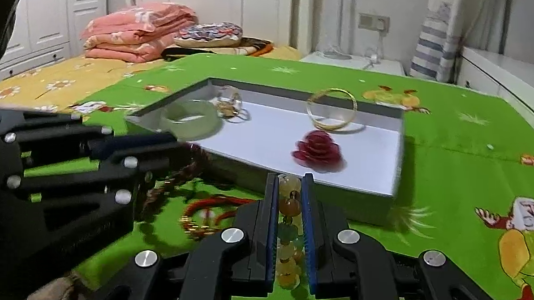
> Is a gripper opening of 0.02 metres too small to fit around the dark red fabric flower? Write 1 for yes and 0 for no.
1
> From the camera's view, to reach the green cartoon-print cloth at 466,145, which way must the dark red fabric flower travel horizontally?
right
